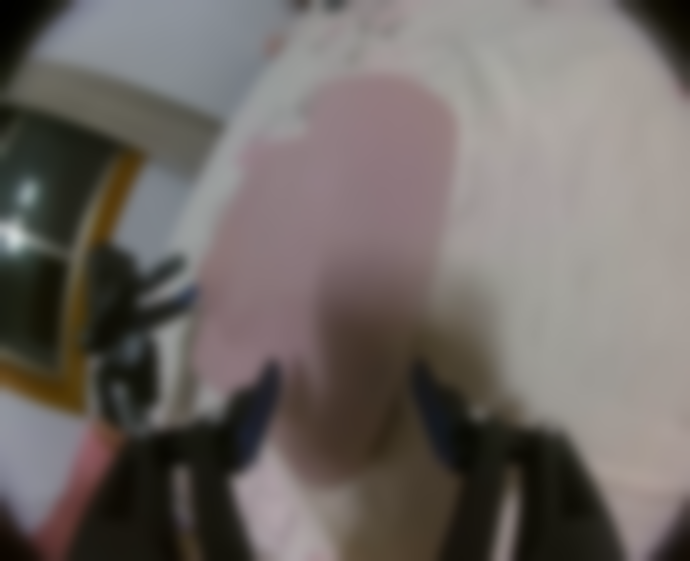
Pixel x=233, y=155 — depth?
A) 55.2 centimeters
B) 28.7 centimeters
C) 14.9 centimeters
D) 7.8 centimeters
A)
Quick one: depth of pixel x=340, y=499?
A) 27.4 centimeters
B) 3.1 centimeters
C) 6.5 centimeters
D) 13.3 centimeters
D)
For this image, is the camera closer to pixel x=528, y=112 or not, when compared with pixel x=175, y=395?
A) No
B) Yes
B)
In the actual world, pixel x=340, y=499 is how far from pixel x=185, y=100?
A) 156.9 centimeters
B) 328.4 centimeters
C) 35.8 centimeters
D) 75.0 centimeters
A)
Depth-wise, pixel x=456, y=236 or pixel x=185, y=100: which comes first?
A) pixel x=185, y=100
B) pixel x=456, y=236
B)
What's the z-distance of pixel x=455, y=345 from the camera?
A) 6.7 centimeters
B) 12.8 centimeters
B)
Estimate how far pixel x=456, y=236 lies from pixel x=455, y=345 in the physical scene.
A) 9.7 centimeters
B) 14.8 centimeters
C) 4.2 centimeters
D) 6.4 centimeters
D)
